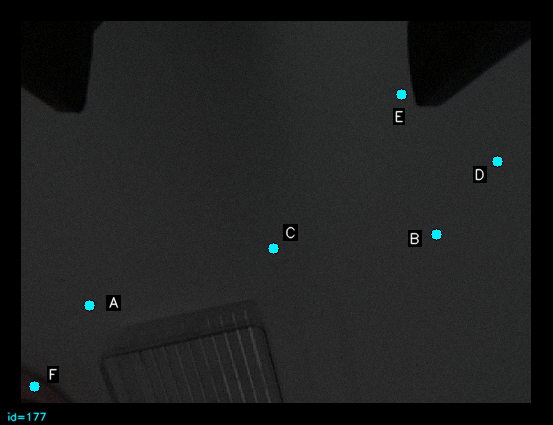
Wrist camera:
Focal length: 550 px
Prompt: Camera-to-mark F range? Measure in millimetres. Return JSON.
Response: {"result_mm": 453}

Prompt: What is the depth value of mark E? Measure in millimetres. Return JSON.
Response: {"result_mm": 414}

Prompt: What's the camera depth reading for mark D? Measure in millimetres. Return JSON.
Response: {"result_mm": 434}

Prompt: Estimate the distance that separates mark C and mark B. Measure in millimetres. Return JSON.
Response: {"result_mm": 132}

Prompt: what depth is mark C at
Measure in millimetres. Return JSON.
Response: {"result_mm": 447}

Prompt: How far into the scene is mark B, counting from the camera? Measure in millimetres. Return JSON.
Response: {"result_mm": 451}

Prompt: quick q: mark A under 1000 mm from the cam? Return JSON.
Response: {"result": true}

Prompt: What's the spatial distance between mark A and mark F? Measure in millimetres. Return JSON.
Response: {"result_mm": 82}

